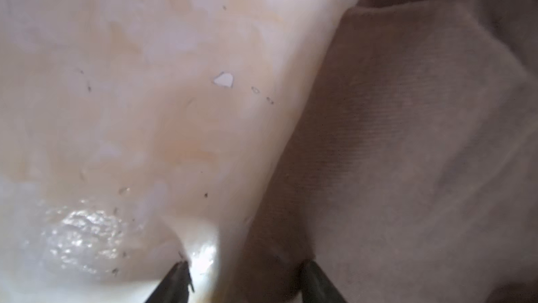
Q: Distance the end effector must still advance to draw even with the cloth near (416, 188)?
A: 0.013 m from the fingertips.
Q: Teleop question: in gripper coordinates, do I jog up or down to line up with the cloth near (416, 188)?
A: You'd move up.
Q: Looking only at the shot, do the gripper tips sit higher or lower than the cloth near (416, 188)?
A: The gripper tips are lower in the shot.
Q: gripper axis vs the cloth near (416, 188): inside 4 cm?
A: No
